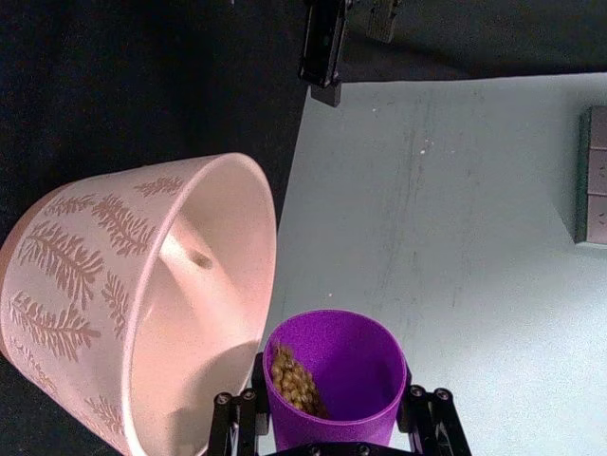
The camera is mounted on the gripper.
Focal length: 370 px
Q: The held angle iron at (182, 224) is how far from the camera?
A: Not in frame
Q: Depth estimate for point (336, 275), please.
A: 0.765m
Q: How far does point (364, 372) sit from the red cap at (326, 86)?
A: Can't see any red cap
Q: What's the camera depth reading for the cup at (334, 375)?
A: 0.167m
